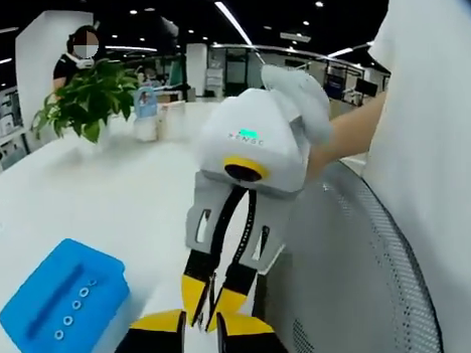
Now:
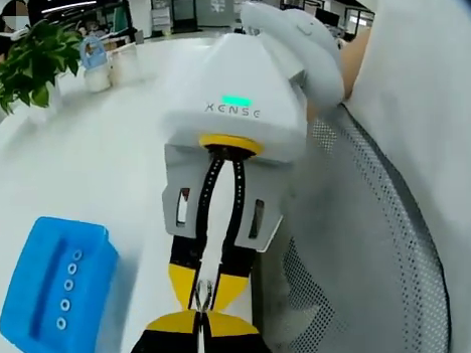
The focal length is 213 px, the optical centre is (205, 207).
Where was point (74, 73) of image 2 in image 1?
[126, 118]
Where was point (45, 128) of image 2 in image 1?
[90, 161]
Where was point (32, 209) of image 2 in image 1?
[61, 230]
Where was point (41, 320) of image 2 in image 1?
[40, 327]
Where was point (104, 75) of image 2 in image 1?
[152, 127]
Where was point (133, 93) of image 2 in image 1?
[176, 148]
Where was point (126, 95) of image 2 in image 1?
[169, 149]
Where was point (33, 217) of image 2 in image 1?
[60, 237]
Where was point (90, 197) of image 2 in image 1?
[117, 235]
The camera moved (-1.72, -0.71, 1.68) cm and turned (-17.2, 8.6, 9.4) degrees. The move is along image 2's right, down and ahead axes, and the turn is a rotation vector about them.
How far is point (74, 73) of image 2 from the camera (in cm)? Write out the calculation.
In image 1: (126, 118)
Lens distortion: too large to triangulate
Depth ≈ 47.2 cm
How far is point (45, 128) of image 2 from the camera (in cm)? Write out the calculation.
In image 1: (90, 161)
Lens distortion: too large to triangulate
Depth ≈ 47.4 cm
